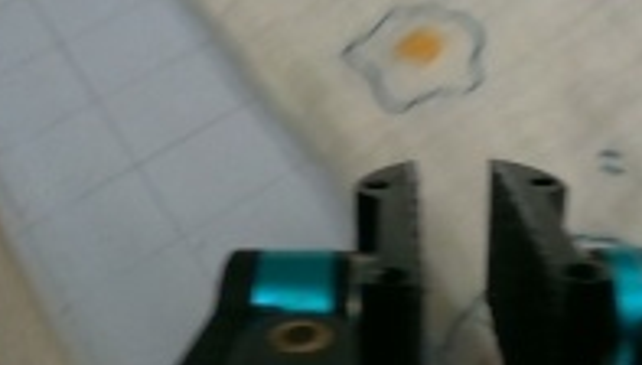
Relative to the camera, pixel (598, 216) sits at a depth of 0.126 metres.
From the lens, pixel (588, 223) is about 0.125 metres away.
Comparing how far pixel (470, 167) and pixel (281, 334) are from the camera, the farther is pixel (470, 167).
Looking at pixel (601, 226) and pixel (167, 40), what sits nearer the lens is pixel (601, 226).
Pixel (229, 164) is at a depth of 0.140 metres.
